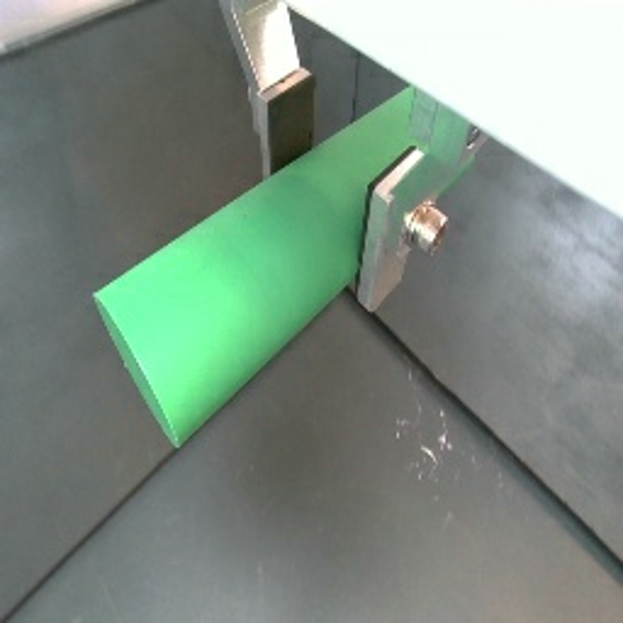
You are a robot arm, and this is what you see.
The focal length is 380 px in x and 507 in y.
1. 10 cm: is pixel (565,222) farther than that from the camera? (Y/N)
Y
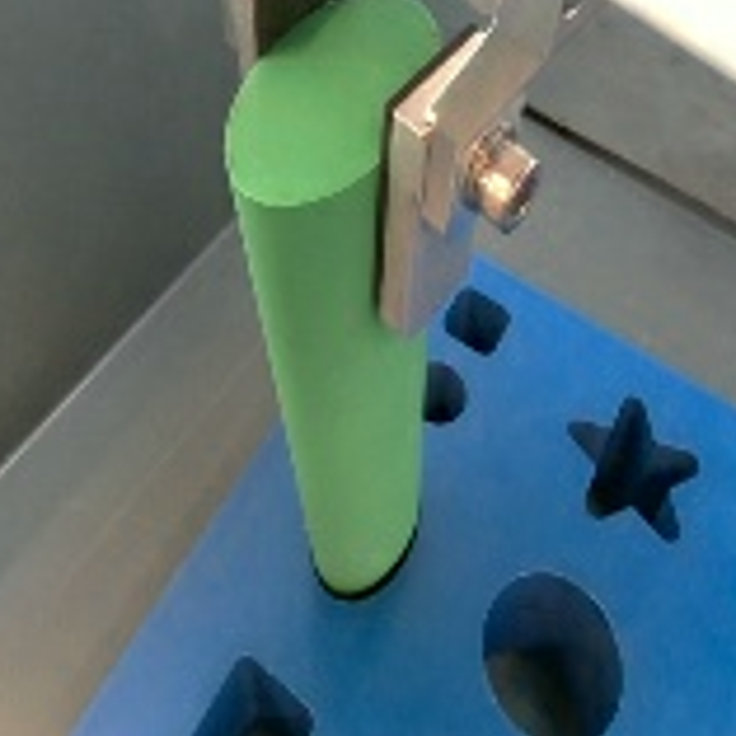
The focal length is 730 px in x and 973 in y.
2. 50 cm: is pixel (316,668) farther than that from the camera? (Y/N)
N
